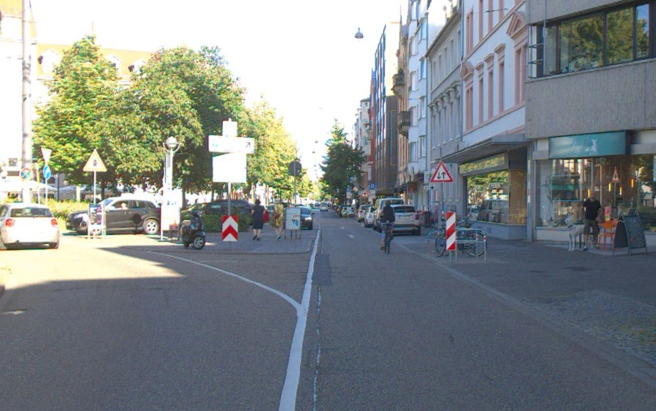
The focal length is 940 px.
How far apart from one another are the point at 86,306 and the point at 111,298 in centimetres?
91

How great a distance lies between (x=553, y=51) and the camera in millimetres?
33635

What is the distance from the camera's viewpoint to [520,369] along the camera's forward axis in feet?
28.2

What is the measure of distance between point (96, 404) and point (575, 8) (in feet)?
88.8

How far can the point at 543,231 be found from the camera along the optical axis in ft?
108

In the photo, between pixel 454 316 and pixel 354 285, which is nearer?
pixel 454 316

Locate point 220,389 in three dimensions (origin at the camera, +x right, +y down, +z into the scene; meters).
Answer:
(-0.87, 1.43, 7.78)

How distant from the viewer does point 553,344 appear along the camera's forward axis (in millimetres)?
9991

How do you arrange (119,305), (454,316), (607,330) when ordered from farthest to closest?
(119,305) > (454,316) > (607,330)

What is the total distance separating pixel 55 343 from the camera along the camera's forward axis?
10.6 metres

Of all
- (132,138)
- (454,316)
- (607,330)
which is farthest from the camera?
(132,138)

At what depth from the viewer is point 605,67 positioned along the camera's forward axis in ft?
97.7

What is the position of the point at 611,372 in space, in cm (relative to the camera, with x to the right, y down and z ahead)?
(257, 144, 835)

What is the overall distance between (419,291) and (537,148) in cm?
1839

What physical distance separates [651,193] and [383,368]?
22.2m

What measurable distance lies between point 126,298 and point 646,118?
18.7 metres

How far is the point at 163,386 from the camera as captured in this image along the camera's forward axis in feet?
26.1

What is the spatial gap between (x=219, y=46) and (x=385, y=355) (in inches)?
2124

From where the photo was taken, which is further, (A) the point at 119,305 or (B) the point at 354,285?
(B) the point at 354,285

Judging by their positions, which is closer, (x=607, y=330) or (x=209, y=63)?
(x=607, y=330)

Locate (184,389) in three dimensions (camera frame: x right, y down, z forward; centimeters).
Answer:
(-116, 143, 778)

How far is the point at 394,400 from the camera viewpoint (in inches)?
289

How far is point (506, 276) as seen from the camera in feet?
63.7
